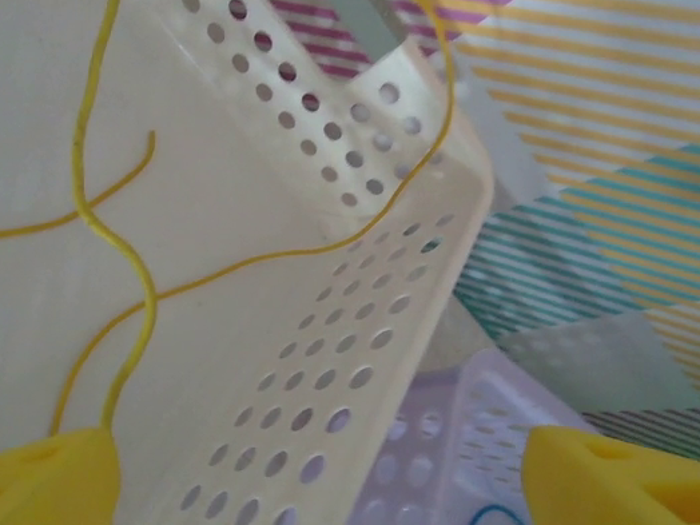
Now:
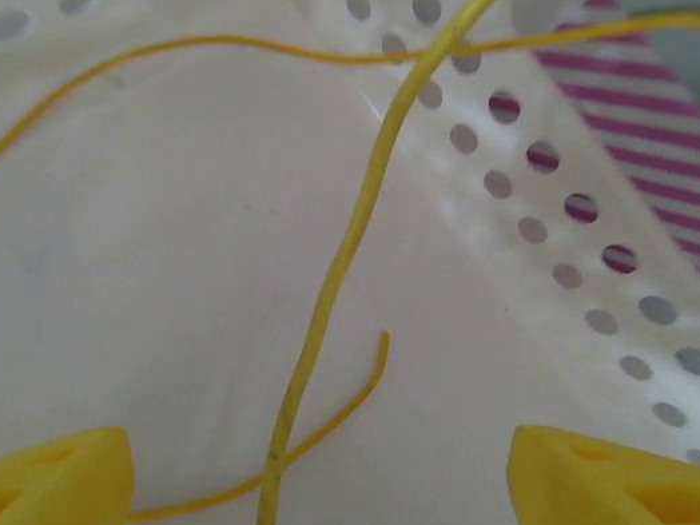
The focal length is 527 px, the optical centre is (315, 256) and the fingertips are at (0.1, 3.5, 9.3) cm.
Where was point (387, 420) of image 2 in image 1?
[158, 184]
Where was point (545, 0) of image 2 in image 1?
out of view
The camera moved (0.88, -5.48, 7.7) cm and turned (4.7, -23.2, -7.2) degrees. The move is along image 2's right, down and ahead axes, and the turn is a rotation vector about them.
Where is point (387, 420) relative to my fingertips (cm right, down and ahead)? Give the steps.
In image 1: (158, 184)
Lens distortion: small
Without the rotation = (158, 184) rotated by (-4.7, 23.2, 7.2) degrees = (383, 225)
Disparity in y = 225 − 420 = -195 px
Pixels from centre = 225 − 256 = -31 px
Depth = (focal length × move down − pixels from centre × move ahead) ÷ disparity = (527 × (-5.48) − (-31) × 7.7) ÷ (-195) = (-2887.96 − (-238.7)) ÷ (-195) = -2649.26 ÷ (-195) = 13.6 cm
Right of the camera = (x − centre x) × depth ÷ focal length = (387 − 315) × 13.6 ÷ 527 = 1.9 cm
Down from the camera = (y − centre y) × depth ÷ focal length = (420 − 256) × 13.6 ÷ 527 = 4.2 cm
From the fingertips = (right, down, depth) − fingertips = (1.9, 4.2, 13.6) − (0.1, 3.5, 9.3) = (1.8, 0.7, 4.3) cm
Between the fingers? no
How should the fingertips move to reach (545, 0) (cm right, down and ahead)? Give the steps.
In image 1: out of view, so can't triangulate
Depth ≈ 11.8 cm
Right of the camera = (x − centre x) × depth ÷ focal length = (545 − 315) × 11.8 ÷ 527 = 5.1 cm
Down from the camera = (y − centre y) × depth ÷ focal length = (0 − 256) × 11.8 ÷ 527 = -5.7 cm
From the fingertips = (right, down, depth) − fingertips = (5.1, -5.7, 11.8) − (0.1, 3.5, 9.3) = (5.0, -9.2, 2.5) cm
Between the fingers? no
